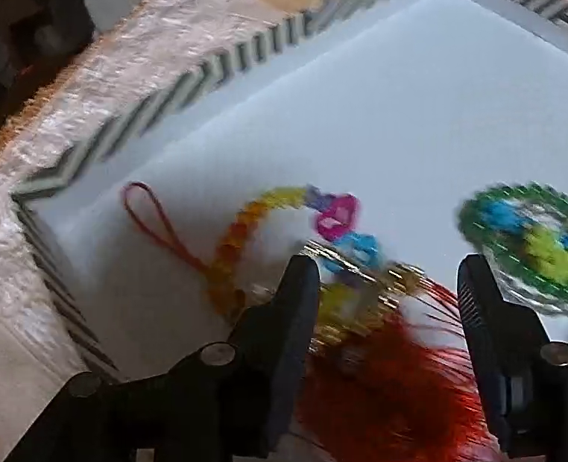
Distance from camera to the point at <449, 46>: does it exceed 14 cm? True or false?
true
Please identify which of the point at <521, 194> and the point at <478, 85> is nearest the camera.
The nearer one is the point at <521, 194>.
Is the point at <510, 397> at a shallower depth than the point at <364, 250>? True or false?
true
